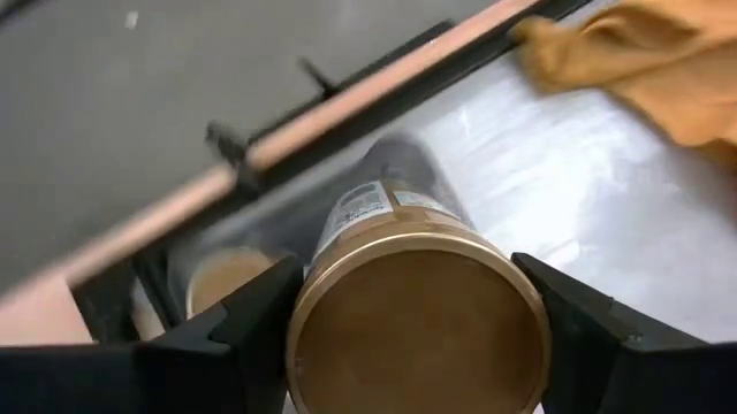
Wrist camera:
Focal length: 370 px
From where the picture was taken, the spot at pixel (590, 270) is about 0.31m away.
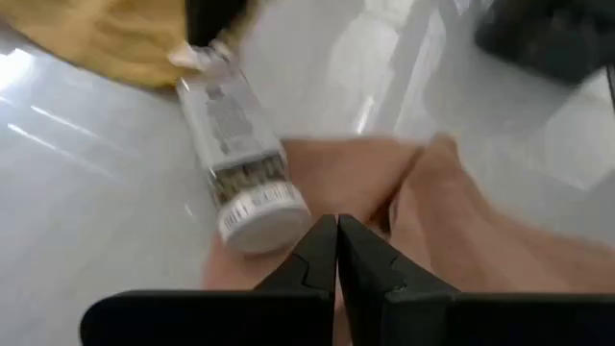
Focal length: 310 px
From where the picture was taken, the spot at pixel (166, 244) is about 0.18m away.
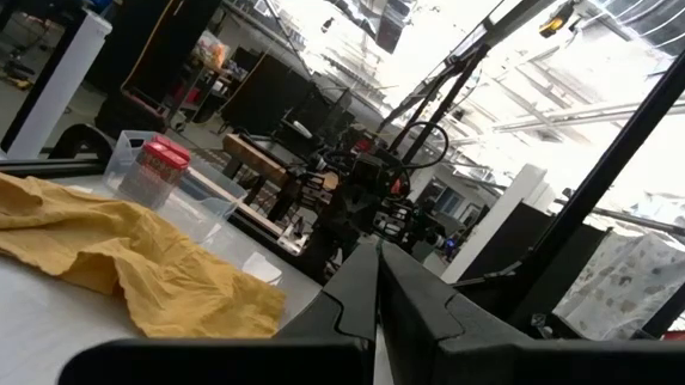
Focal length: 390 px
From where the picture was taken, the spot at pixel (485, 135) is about 4.62m away.
